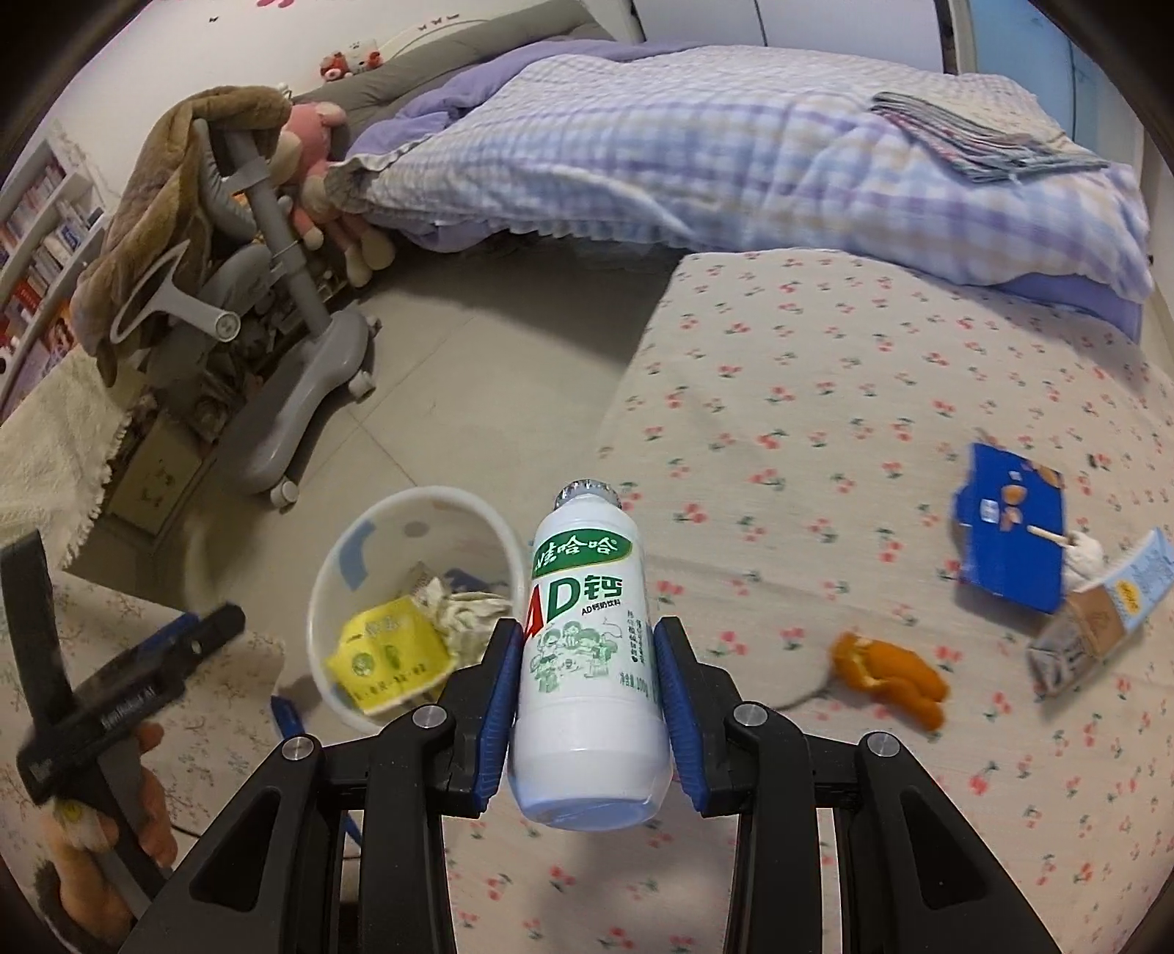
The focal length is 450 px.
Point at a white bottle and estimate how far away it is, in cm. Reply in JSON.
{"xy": [588, 750], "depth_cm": 8.0}
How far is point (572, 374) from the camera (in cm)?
78.7
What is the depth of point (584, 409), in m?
0.74
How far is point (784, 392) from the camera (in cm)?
25.8
